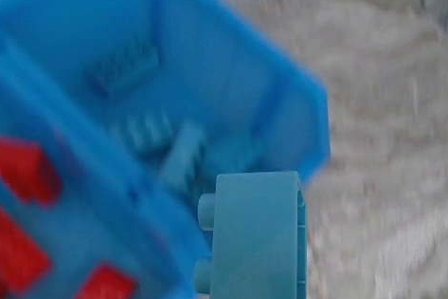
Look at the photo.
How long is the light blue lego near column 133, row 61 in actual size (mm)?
roughly 69 millimetres
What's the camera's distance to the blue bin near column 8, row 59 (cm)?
roughly 23.1 centimetres
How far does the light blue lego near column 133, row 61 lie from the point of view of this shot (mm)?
roughly 354 millimetres
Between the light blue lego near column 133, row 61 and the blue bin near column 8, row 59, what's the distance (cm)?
roughly 13.9 centimetres
